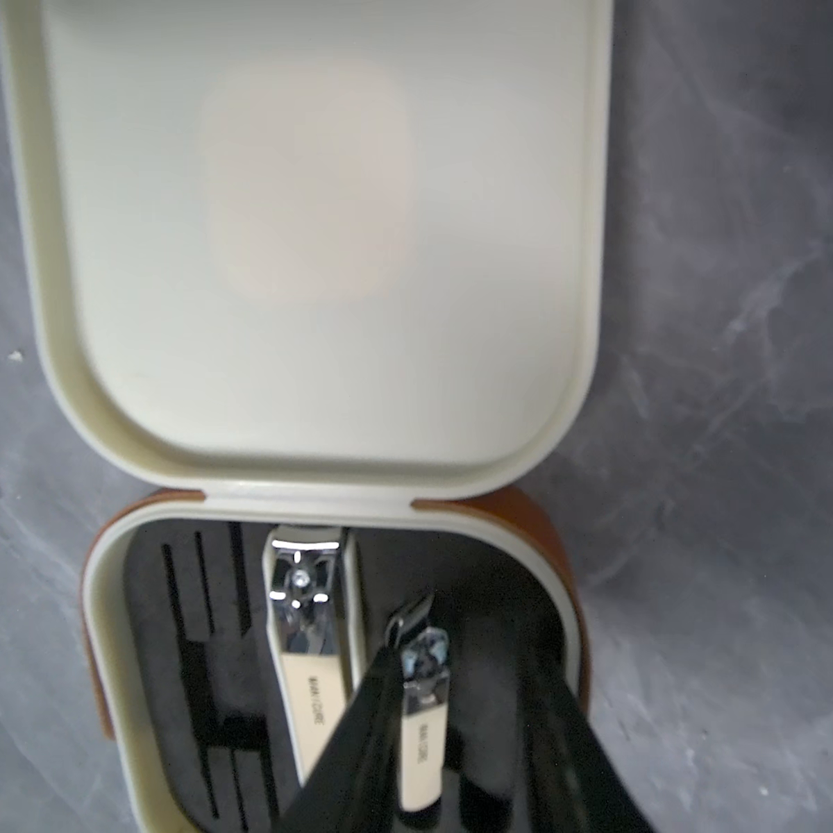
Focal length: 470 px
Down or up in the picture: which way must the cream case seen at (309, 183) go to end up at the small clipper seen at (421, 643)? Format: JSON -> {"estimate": "down"}
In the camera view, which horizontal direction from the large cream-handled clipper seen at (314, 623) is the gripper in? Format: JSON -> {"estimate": "right"}
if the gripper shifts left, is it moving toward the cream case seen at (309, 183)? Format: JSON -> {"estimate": true}
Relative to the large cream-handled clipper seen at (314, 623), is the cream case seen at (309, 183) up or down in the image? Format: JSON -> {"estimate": "up"}
